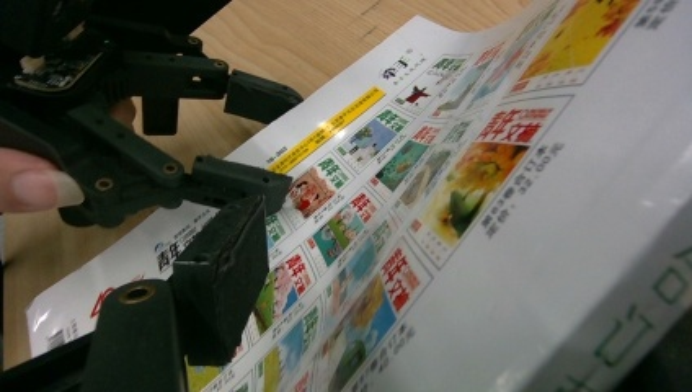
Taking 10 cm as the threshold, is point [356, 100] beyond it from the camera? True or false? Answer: True.
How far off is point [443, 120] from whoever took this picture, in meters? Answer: 0.163 m.
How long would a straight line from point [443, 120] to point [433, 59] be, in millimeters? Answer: I get 56 mm.
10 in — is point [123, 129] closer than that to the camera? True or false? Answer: True.
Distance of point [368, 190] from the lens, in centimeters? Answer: 16.9 cm, roughly.
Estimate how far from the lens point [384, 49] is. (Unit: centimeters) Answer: 21.5 cm from the camera.
